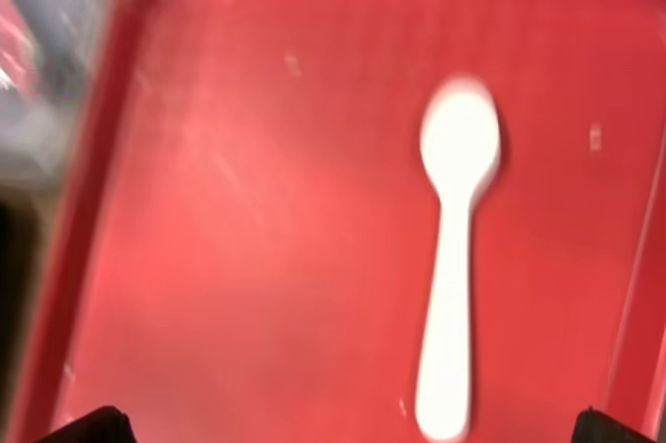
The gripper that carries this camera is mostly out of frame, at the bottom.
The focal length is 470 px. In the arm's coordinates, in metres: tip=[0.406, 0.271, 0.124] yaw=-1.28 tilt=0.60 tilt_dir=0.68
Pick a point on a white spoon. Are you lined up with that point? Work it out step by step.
White spoon: at (455, 275)
Spot straight below the gripper: (417, 370)
Error right in the picture ≈ 0.018 m
Error up in the picture ≈ 0.042 m
Picture right, in the arm's axes = (cos(yaw), sin(yaw)) = (cos(-1.28), sin(-1.28)) = (0.287, -0.958)
Picture up, in the arm's axes = (-sin(yaw), cos(yaw)) = (0.958, 0.287)
Move = error right × picture right + error up × picture up = 0.018 × (0.287, -0.958) + 0.042 × (0.958, 0.287) = (0.045, -0.005) m
New position = tip + move = (0.406, 0.271) + (0.045, -0.005) = (0.451, 0.266) m
Length of the move = √(0.045² + (-0.005)²) = 0.045 m
Lined up (within 0.02 m)? 0.045 ≥ 0.02, so no
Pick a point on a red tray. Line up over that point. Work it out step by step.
Red tray: at (225, 261)
Spot straight below the gripper: (417, 370)
Error right in the picture ≈ -0.098 m
Error up in the picture ≈ 0.051 m
Picture right, in the arm's axes = (cos(yaw), sin(yaw)) = (cos(-1.28), sin(-1.28)) = (0.287, -0.958)
Picture up, in the arm's axes = (-sin(yaw), cos(yaw)) = (0.958, 0.287)
Move = error right × picture right + error up × picture up = -0.098 × (0.287, -0.958) + 0.051 × (0.958, 0.287) = (0.021, 0.109) m
New position = tip + move = (0.406, 0.271) + (0.021, 0.109) = (0.427, 0.380) m
Length of the move = √(0.021² + 0.109²) = 0.111 m
Lined up to begin with (within 0.02 m)? 0.111 ≥ 0.02, so no
